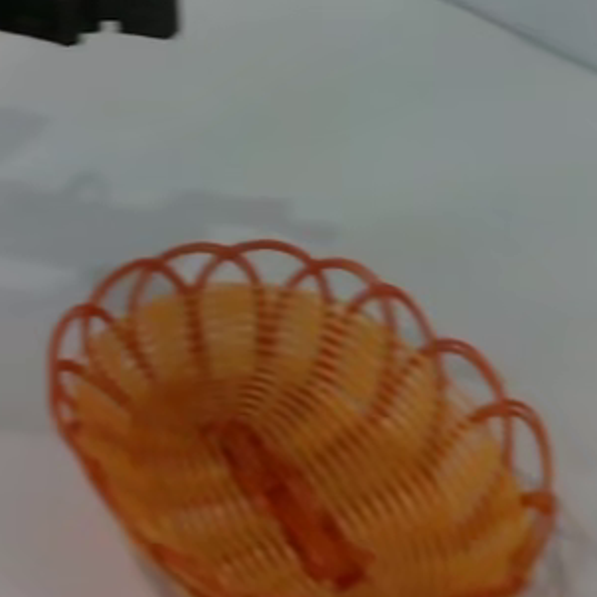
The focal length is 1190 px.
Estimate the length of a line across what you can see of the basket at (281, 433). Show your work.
Real size ≈ 14.2 cm
Edge pixels: (58, 424), (540, 424)
Apparent size = 540 - 58 = 482 px
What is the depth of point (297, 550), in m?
0.36
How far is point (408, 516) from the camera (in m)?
0.36
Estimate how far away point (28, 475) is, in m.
0.41
